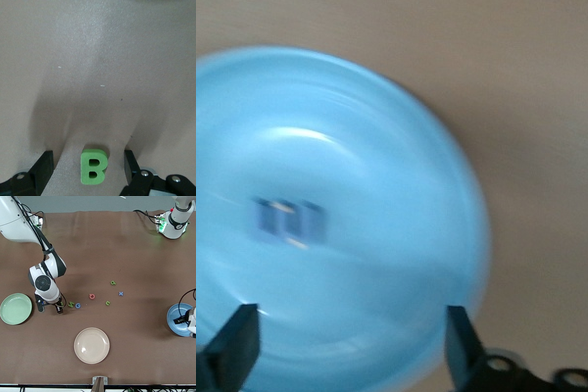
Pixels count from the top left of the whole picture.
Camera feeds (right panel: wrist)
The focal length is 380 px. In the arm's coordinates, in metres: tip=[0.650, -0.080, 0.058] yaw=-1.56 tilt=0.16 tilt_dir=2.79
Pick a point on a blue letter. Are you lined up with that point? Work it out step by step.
Blue letter: pixel (291, 220)
Going straight down, the gripper lands at: (363, 274)
Gap right in the picture ≈ -0.039 m
Gap up in the picture ≈ 0.032 m
Picture right, in the arm's axes = (cos(yaw), sin(yaw)) = (cos(-1.56), sin(-1.56)) = (0.011, -1.000)
Picture up, in the arm's axes = (-sin(yaw), cos(yaw)) = (1.000, 0.011)
Move = gap right · picture right + gap up · picture up = -0.039 · (0.011, -1.000) + 0.032 · (1.000, 0.011) = (0.032, 0.039) m
New position = tip + move = (0.650, -0.080) + (0.032, 0.039) = (0.682, -0.041) m
Length of the move = √(0.032² + 0.039²) = 0.050 m
Lined up (within 0.02 m)? 0.050 ≥ 0.02, so no
